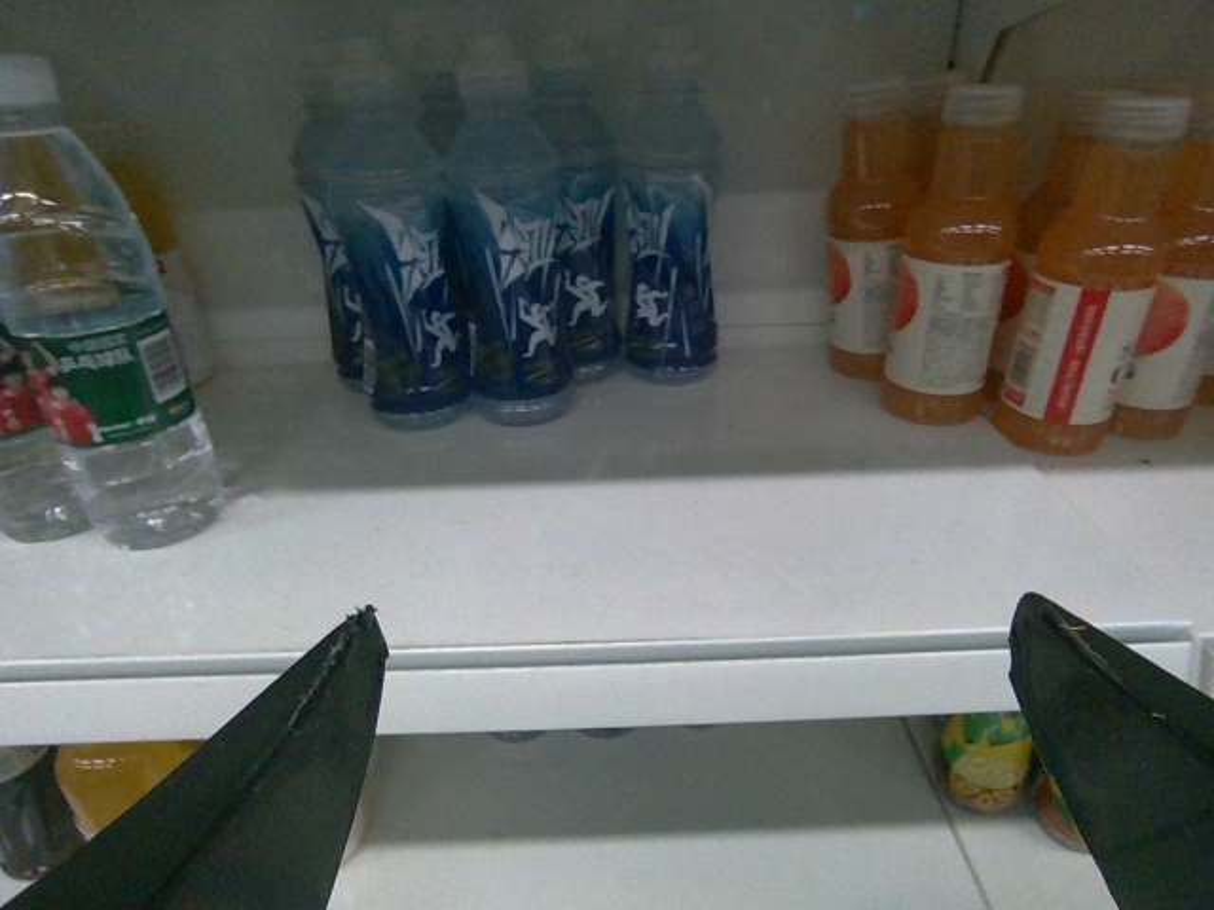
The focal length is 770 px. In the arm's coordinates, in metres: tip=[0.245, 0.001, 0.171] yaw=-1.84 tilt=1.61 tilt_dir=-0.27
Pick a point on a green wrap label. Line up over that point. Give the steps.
Green wrap label: pixel (105, 340)
Where the gripper would land: below the image
Offset right in the image ≈ -0.234 m
Offset up in the image ≈ 0.248 m
Image right, in the arm's axes = (cos(yaw), sin(yaw)) = (cos(-1.84), sin(-1.84)) = (-0.266, -0.964)
Image up, in the arm's axes = (-sin(yaw), cos(yaw)) = (0.964, -0.266)
Move = offset right × image right + offset up × image up = -0.234 × (-0.266, -0.964) + 0.248 × (0.964, -0.266) = (0.301, 0.160) m
New position = tip + move = (0.245, 0.001) + (0.301, 0.160) = (0.546, 0.161) m
Length of the move = √(0.301² + 0.160²) = 0.341 m
Already lined up (within 0.02 m)? 0.341 ≥ 0.02, so no
